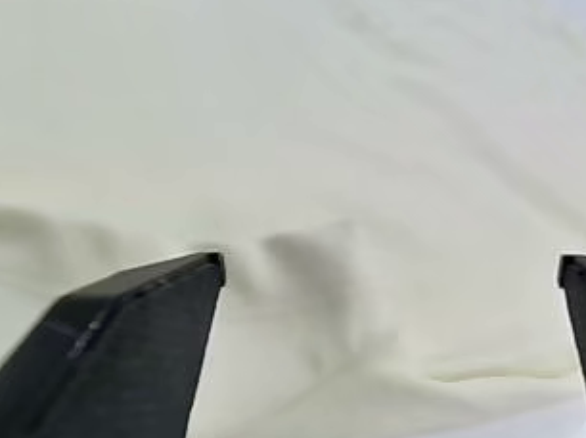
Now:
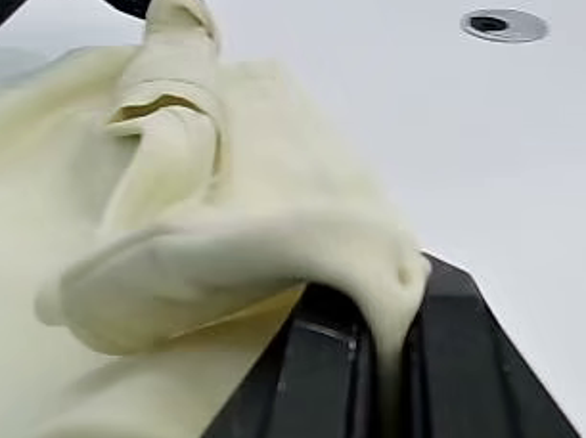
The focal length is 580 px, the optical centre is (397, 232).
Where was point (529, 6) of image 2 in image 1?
out of view
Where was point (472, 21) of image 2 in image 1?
out of view
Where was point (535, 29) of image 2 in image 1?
out of view
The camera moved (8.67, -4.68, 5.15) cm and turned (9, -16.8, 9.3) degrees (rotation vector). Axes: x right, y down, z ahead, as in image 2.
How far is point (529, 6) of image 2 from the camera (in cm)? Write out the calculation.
In image 1: out of view, so can't triangulate
Estimated depth ≈ 43.8 cm
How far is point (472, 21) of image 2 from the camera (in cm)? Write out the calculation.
In image 1: out of view, so can't triangulate
Estimated depth ≈ 40.7 cm
